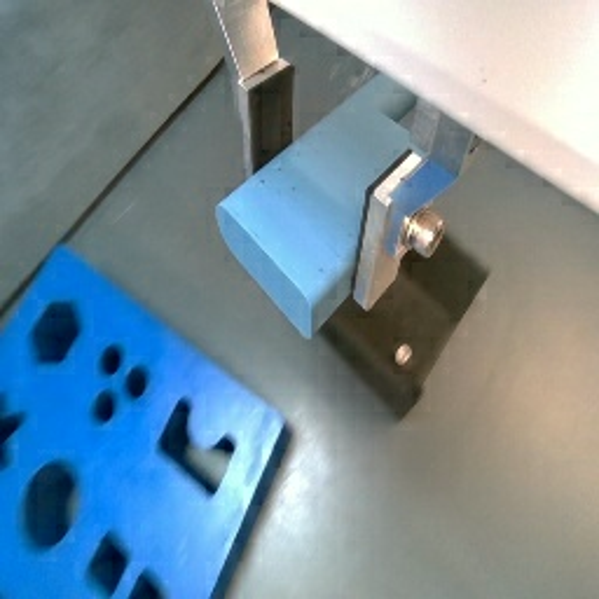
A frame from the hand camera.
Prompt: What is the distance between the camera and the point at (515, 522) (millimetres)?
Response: 261

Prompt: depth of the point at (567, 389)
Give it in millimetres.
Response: 281

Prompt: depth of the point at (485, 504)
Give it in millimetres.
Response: 266

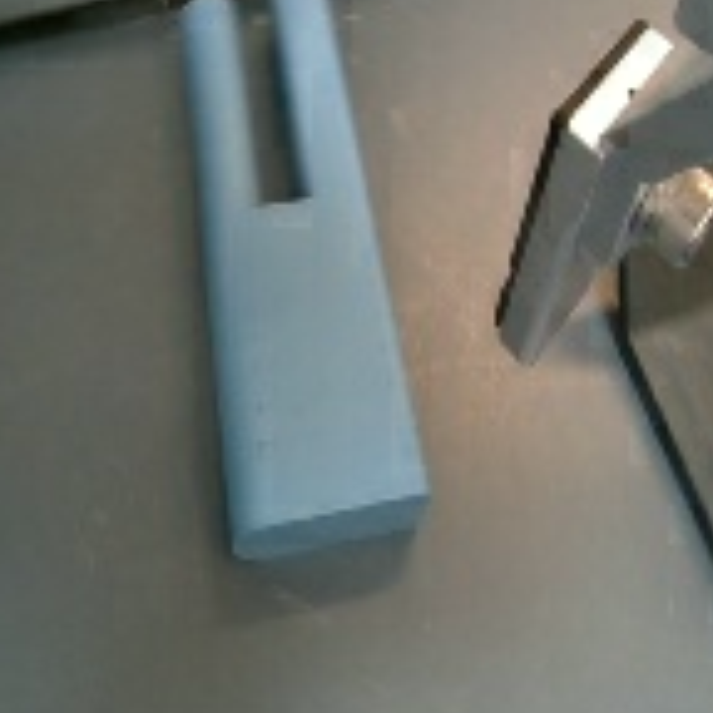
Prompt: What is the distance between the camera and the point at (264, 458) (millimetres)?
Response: 204

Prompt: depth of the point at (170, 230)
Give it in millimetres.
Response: 250

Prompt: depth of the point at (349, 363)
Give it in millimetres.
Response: 217

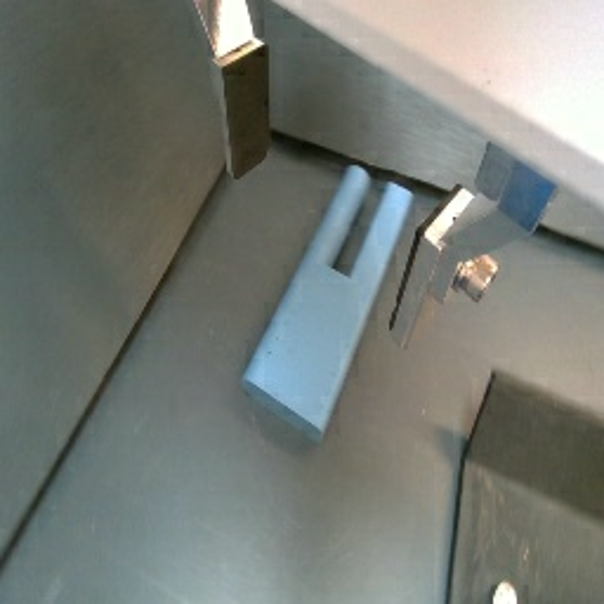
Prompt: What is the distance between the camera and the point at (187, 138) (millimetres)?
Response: 271

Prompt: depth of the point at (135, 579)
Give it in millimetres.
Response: 184

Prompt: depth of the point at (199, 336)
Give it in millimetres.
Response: 240

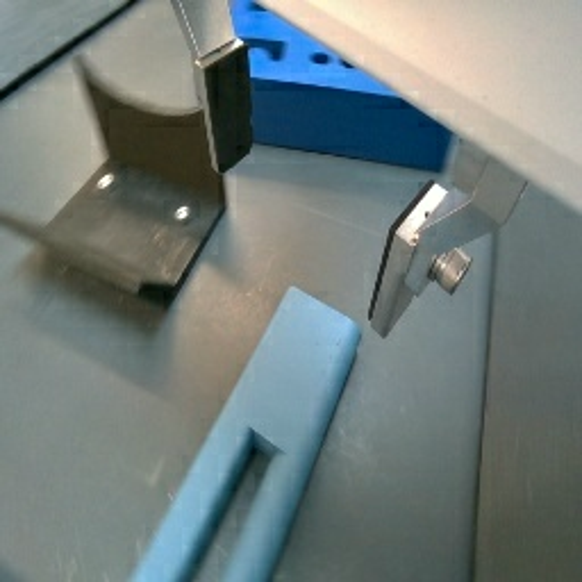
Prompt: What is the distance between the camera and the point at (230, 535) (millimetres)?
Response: 179

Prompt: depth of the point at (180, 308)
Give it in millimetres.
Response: 247

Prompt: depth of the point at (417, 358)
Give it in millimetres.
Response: 229

